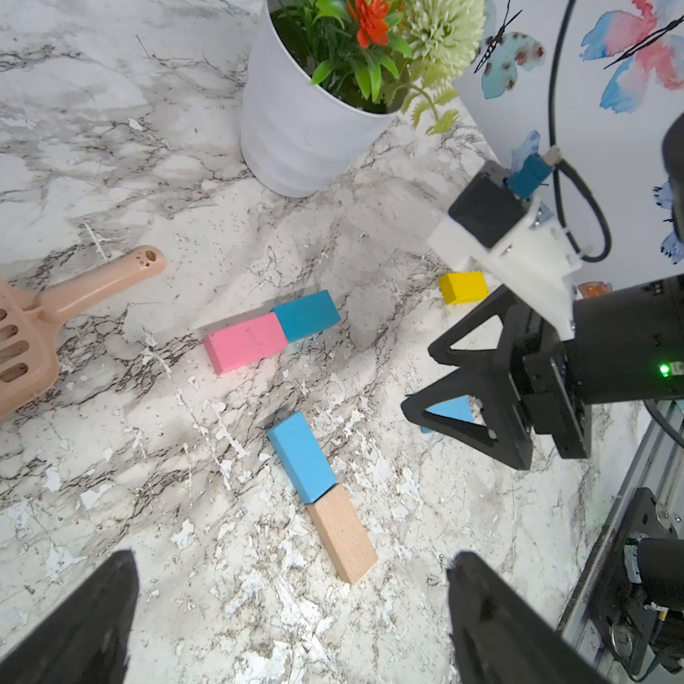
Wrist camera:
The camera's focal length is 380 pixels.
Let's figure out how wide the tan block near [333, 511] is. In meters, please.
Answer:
The tan block near [333, 511]: about 0.032 m.
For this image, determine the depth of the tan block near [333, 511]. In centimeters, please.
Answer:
That's 28.3 cm.
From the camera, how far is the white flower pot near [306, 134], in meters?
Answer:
It's about 0.297 m away.
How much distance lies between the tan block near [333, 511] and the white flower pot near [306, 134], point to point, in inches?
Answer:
10.6 in or so.
